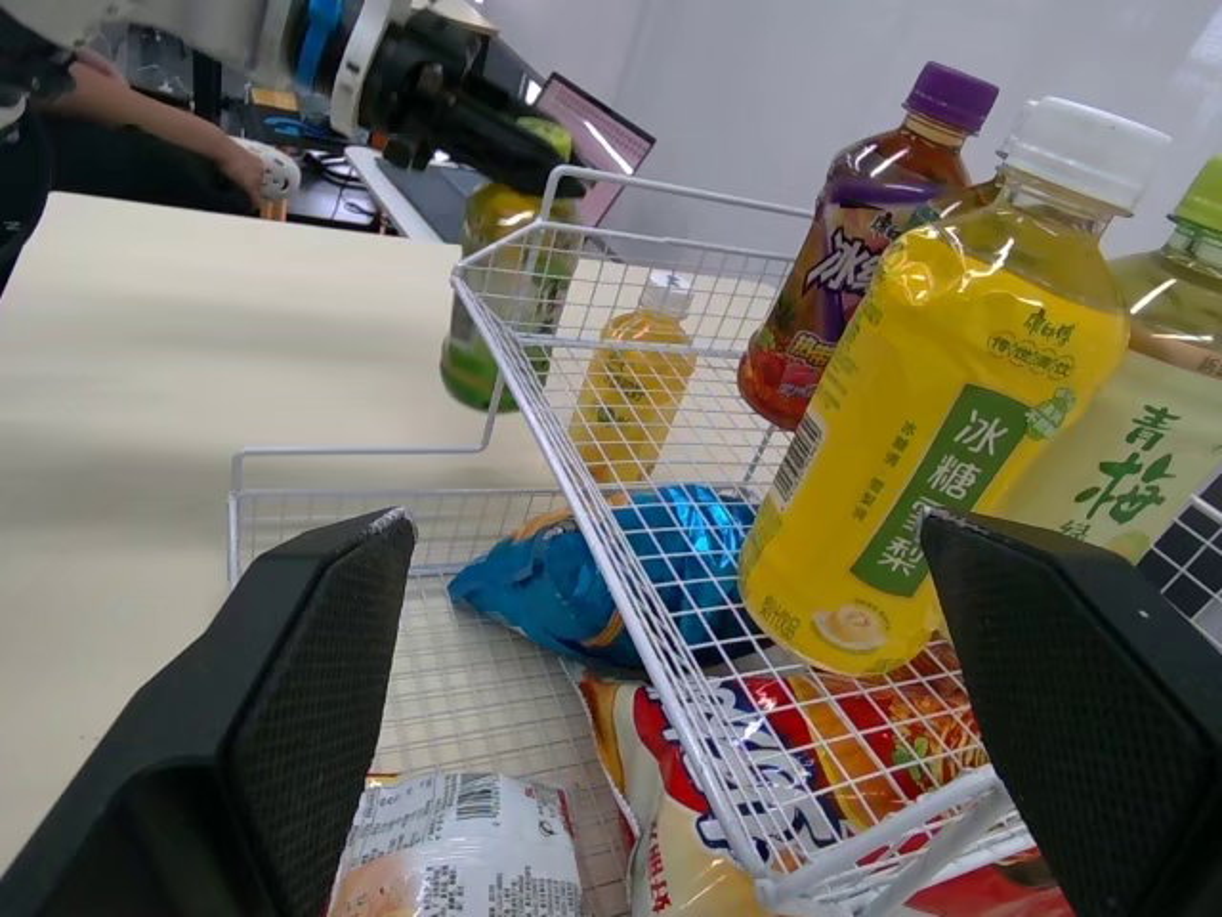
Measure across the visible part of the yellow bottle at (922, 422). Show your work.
Real span ≈ 16.0 cm
Opposite edges: (776, 637), (1129, 122)
Span in the image = √((1129 - 776)² + (637 - 122)²) = 624 px
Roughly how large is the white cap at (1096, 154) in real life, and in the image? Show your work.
Real span ≈ 3.0 cm
Opposite edges: (1020, 126), (1151, 174)
Span in the image = √((1151 - 1020)² + (174 - 126)²) = 140 px
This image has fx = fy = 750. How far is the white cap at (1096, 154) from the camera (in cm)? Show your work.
Distance = focal length · real span / span in the image = 750 · 3.0 / 140 = 16.1 cm
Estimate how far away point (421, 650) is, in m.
0.399
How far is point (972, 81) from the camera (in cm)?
27.3
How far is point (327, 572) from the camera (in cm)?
7.4
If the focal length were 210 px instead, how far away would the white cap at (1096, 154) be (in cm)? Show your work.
Distance = focal length · real span / span in the image = 210 · 3.0 / 140 = 4.5 cm
